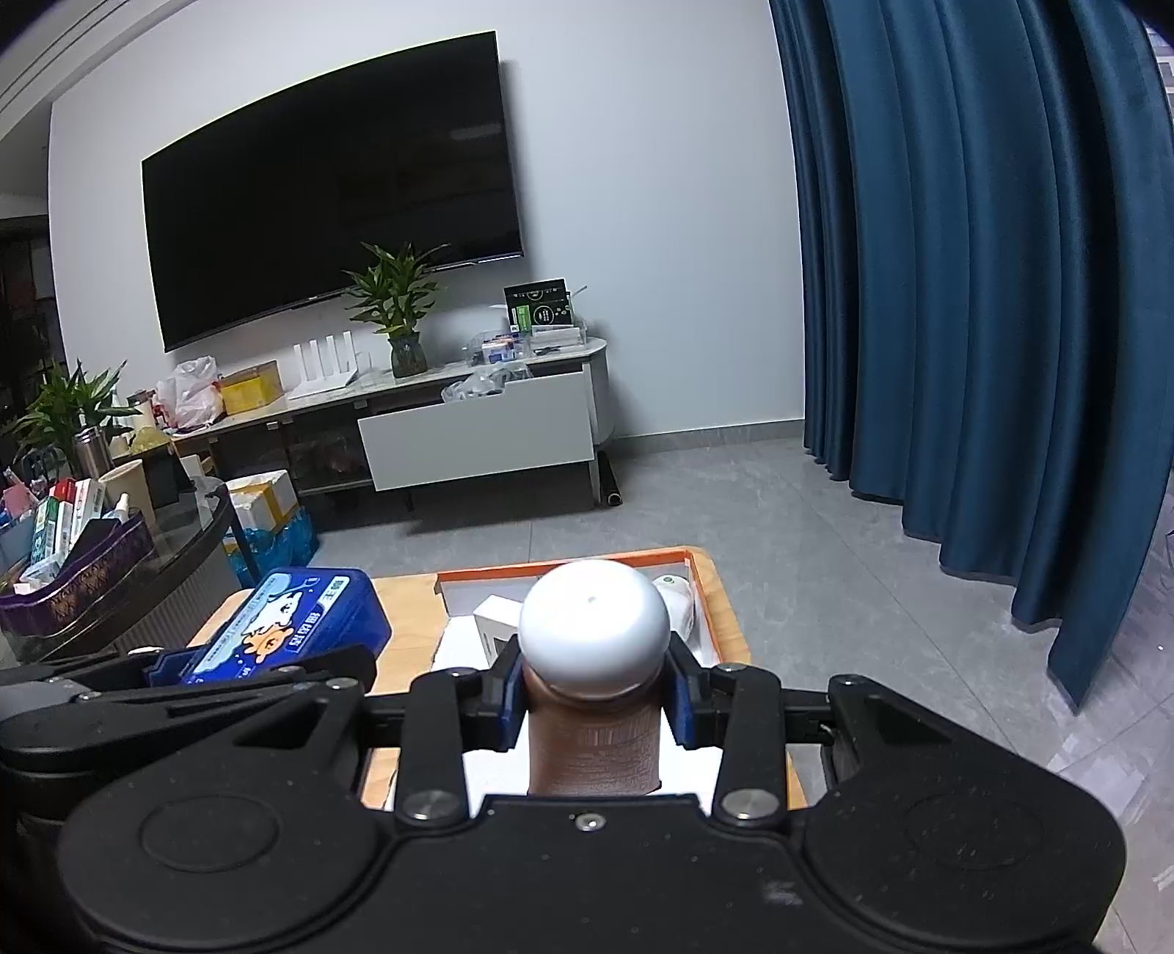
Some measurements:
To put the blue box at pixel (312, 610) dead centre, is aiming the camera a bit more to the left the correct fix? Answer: yes
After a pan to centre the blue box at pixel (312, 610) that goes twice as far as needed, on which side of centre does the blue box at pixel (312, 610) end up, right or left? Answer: right
